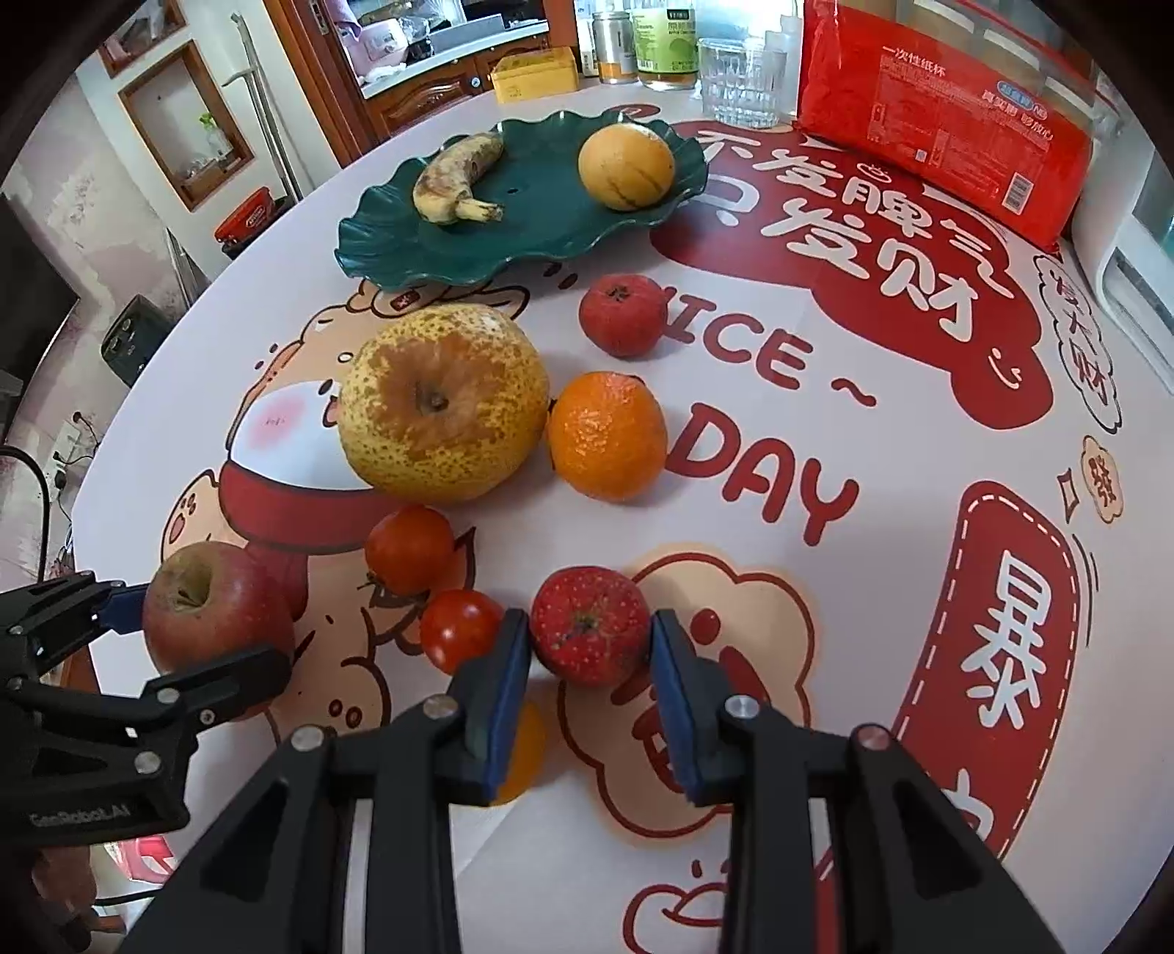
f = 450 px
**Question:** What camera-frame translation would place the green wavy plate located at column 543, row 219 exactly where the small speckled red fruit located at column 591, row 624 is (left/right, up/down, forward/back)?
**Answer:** 27 millimeters to the right, 194 millimeters down, 115 millimeters back

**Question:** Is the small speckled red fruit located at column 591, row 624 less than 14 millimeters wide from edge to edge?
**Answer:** Nope

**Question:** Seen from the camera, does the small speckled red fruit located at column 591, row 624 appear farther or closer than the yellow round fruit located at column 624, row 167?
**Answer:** Closer

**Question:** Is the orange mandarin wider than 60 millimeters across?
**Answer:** Nope

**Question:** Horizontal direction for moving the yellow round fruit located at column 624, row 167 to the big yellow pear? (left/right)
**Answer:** Left

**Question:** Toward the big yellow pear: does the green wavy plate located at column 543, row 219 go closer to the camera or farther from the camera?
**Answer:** Closer

